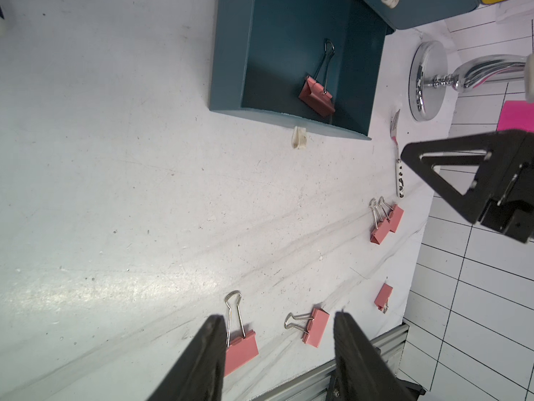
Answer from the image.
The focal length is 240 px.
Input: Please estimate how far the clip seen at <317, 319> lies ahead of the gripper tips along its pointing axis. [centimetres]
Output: Depth-wise, along the approach, the clip seen at <317, 319> lies in front of the fingers by 19.4 cm.
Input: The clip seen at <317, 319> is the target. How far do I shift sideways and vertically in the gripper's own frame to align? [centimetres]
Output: The in-plane displacement from the gripper axis to the clip seen at <317, 319> amounts to 7.2 cm right and 26.4 cm down.
